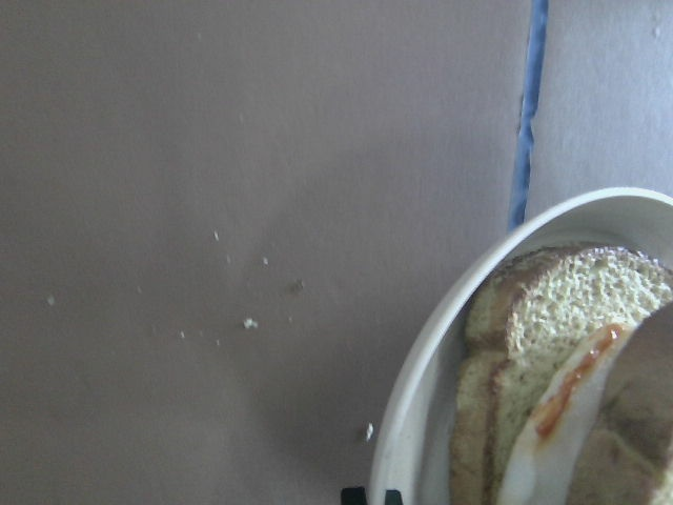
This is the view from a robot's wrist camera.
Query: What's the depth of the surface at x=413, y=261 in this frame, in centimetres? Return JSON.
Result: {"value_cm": 21.9}
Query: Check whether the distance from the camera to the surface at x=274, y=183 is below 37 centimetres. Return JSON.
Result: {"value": true}
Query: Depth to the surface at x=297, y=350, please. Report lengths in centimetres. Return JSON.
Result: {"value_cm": 20.1}
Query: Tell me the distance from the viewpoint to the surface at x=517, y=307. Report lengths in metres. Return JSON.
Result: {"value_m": 0.162}
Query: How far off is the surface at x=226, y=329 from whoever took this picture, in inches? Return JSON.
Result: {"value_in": 7.5}
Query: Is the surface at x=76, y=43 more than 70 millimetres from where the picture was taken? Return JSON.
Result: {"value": true}
